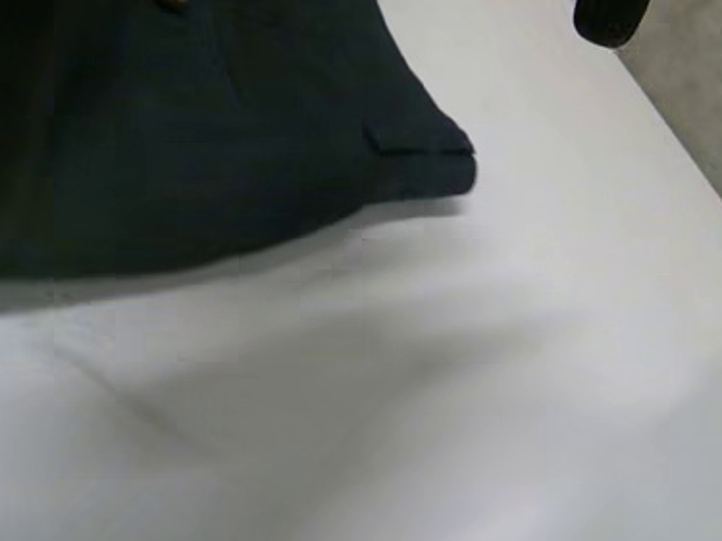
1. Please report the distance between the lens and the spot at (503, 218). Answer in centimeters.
The range from the camera to the spot at (503, 218) is 35.8 centimeters.
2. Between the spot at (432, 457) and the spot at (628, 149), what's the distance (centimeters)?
As the crow flies, the spot at (432, 457) to the spot at (628, 149) is 34.2 centimeters.
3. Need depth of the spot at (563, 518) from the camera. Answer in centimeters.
In camera coordinates, the spot at (563, 518) has a depth of 26.8 centimeters.
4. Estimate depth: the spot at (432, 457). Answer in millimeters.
From the viewpoint of this photo, the spot at (432, 457) is 248 millimeters away.
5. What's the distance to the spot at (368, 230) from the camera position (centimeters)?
The distance from the camera to the spot at (368, 230) is 29.6 centimeters.
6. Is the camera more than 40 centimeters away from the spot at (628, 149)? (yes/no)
yes
